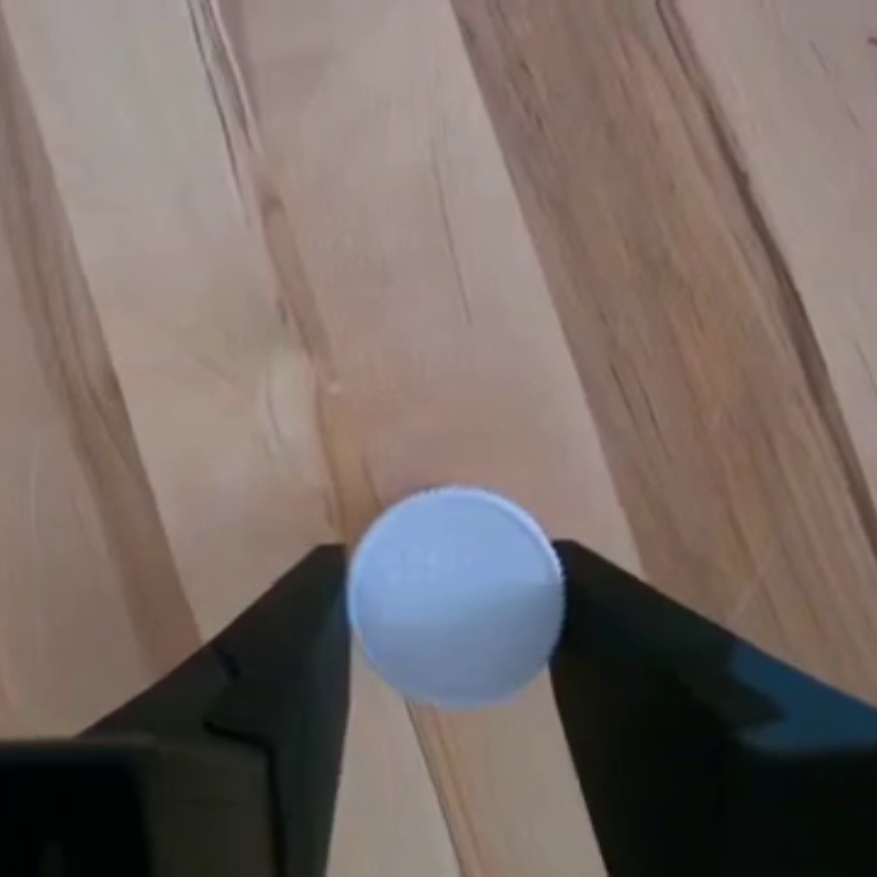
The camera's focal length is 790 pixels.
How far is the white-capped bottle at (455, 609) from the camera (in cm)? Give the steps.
Actual span ≈ 2.6 cm
Edges: (455, 486), (455, 707)
Apparent span = 707 − 486 = 221 px
Depth = focal length × actual span / apparent span = 790 × 2.6 / 221 = 9.3 cm
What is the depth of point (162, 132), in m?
0.161
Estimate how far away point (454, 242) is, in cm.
15.6
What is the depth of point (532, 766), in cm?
15.6
